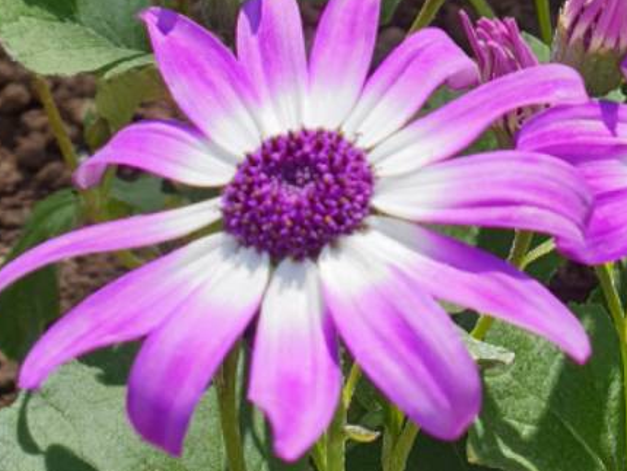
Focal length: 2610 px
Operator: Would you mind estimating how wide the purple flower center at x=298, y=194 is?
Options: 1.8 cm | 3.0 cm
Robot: 1.8 cm
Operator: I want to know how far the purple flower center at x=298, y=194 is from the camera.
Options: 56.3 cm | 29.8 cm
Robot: 29.8 cm
